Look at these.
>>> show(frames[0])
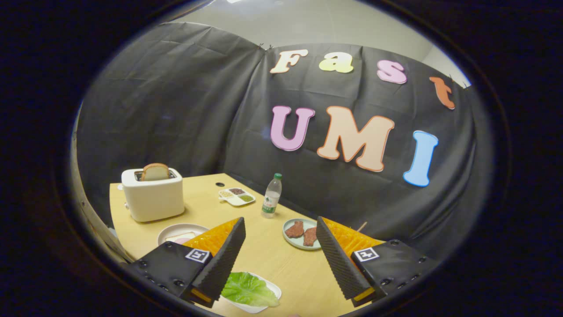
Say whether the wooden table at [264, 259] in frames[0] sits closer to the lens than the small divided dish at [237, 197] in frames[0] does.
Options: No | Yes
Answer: Yes
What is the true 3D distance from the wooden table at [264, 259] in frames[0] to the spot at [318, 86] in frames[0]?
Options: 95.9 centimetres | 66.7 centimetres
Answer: 95.9 centimetres
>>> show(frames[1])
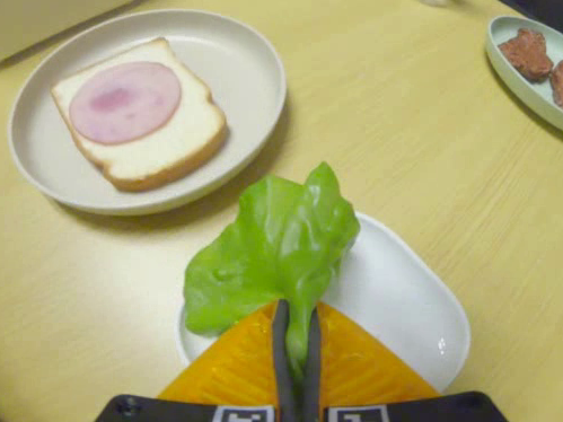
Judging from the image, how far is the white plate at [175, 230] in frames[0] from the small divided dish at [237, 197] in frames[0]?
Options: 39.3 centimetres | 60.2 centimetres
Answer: 39.3 centimetres
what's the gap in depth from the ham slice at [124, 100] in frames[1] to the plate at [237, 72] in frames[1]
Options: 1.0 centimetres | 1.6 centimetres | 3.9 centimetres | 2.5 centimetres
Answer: 3.9 centimetres
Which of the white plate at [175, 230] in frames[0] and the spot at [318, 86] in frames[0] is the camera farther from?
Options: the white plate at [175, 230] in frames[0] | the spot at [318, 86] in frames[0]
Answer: the spot at [318, 86] in frames[0]
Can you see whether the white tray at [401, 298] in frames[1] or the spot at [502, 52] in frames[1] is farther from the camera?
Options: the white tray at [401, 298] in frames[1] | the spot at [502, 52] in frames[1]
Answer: the spot at [502, 52] in frames[1]
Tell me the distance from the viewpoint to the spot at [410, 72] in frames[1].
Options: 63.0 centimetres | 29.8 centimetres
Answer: 29.8 centimetres
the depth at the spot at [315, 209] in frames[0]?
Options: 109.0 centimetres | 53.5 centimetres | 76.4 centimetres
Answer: 76.4 centimetres
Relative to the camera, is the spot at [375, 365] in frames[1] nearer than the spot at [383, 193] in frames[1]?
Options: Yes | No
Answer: Yes
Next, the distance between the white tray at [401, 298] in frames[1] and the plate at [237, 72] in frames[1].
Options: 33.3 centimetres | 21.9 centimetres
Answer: 21.9 centimetres
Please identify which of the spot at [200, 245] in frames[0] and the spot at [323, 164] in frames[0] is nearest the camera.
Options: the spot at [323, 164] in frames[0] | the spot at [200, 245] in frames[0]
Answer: the spot at [200, 245] in frames[0]
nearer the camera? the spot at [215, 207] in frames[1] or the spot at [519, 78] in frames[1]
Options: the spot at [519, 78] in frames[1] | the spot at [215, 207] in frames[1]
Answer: the spot at [215, 207] in frames[1]
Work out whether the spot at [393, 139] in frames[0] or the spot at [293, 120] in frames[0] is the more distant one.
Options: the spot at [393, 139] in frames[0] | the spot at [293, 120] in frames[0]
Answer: the spot at [293, 120] in frames[0]
